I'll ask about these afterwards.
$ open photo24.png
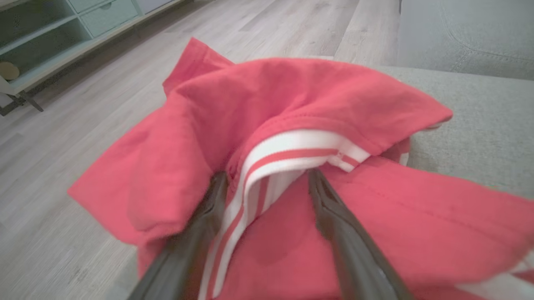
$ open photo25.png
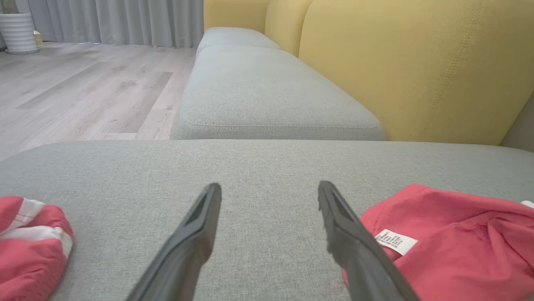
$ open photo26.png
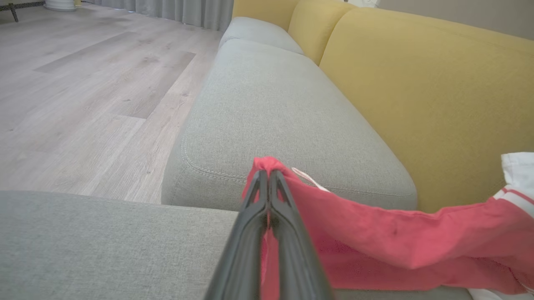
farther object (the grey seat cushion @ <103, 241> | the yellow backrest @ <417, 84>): The yellow backrest
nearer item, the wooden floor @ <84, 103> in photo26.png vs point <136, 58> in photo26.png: The wooden floor @ <84, 103> in photo26.png
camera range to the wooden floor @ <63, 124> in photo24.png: 1007mm
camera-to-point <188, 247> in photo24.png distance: 67mm
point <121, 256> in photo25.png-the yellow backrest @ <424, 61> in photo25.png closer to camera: Point <121, 256> in photo25.png
